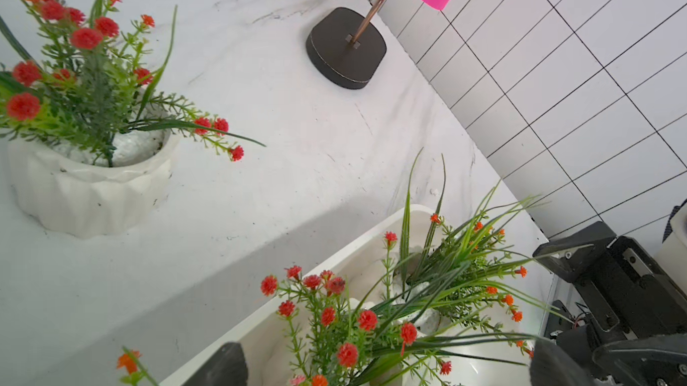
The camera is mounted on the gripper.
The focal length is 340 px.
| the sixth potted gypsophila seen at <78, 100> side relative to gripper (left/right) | left |
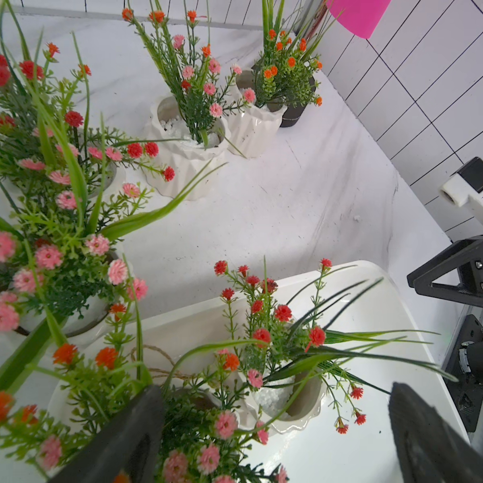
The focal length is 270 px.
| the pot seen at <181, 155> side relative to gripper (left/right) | left |
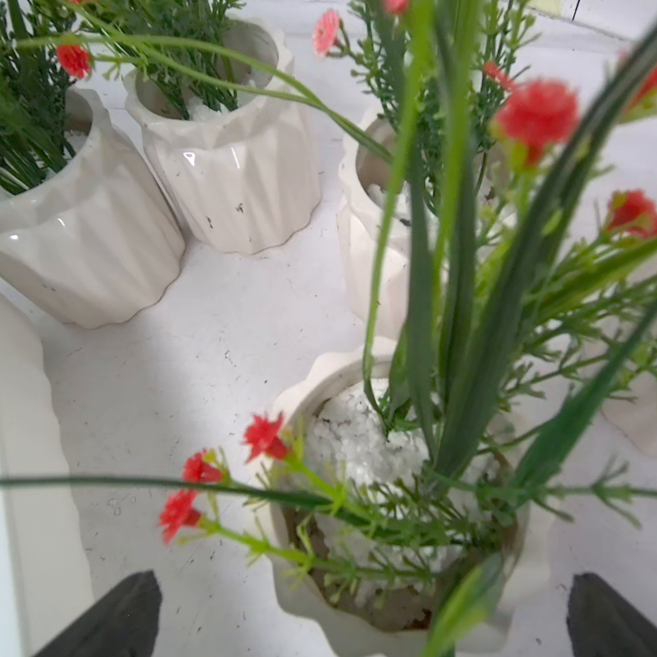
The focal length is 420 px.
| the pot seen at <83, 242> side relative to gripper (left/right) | left |
